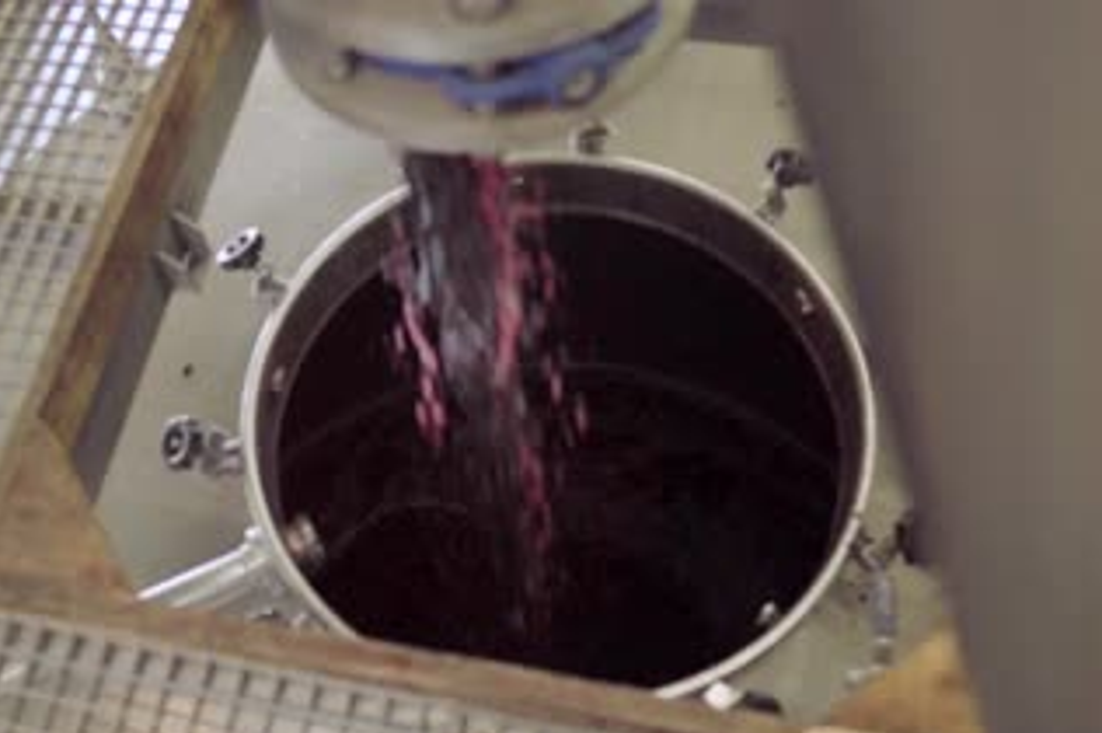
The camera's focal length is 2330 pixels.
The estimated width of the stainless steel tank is 56 centimetres.
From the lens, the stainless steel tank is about 267 centimetres away.
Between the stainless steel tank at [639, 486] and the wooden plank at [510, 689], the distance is 95 centimetres.
